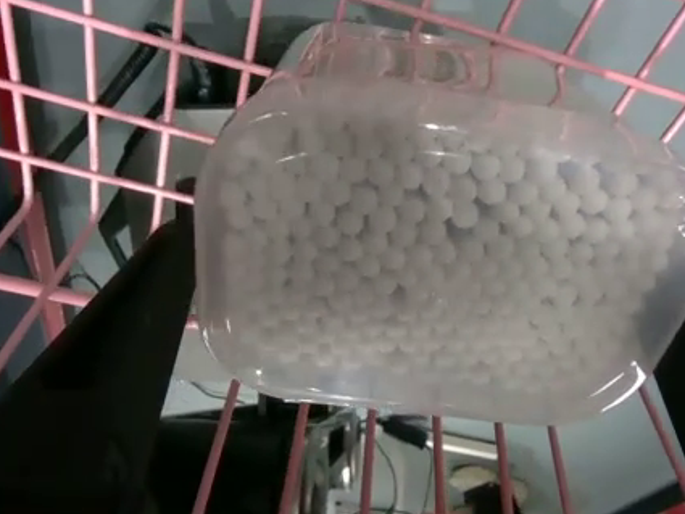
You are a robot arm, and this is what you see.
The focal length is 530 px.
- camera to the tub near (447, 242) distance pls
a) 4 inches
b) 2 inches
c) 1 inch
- a) 4 inches
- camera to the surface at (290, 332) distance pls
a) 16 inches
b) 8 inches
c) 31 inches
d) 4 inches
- d) 4 inches
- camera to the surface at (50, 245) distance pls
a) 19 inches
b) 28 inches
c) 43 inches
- c) 43 inches
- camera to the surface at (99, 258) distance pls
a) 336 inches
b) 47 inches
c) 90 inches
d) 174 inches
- b) 47 inches
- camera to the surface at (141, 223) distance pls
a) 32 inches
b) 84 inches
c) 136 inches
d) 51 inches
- a) 32 inches
